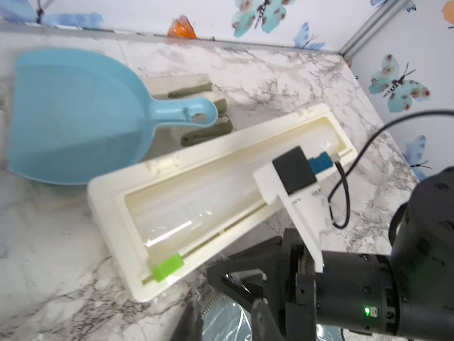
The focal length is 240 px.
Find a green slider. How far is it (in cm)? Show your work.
Pixel: (169, 267)
Edge pixels: (152, 276), (182, 259)
Span in the image = sqrt((182 - 152)^2 + (276 - 259)^2) = 34 px
Physical span ≈ 2.5 cm
Distance from the camera = focal length * physical span / span in the image = 240 * 2.5 / 34 = 17.6 cm
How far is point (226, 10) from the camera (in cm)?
42.1
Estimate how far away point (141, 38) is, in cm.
36.1
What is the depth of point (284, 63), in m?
0.523
